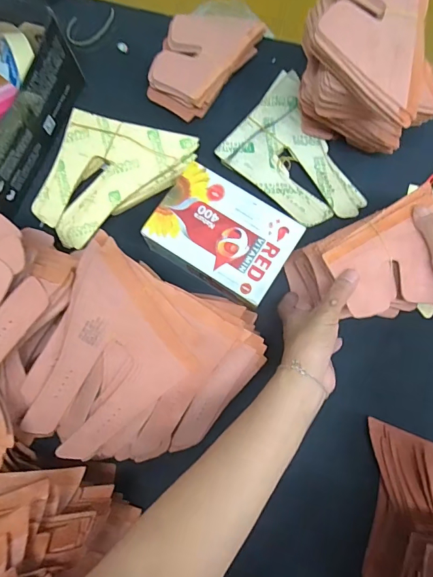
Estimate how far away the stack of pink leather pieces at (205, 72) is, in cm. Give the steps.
Opposite edges: (239, 17), (186, 121)
Real size ≈ 15.7 cm
Size in the image = sqrt((239 - 186)^2 + (121 - 17)^2) = 117 px
Focal length ≈ 410 px
Distance from the camera = focal length * real size / size in the image = 410 * 15.7 / 117 = 55.0 cm
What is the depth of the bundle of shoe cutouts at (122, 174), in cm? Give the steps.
Opposite edges: (131, 123), (77, 249)
Real size ≈ 17.8 cm
Size in the image = sqrt((131 - 77)^2 + (249 - 123)^2) = 137 px
Distance from the camera = focal length * real size / size in the image = 410 * 17.8 / 137 = 53.3 cm
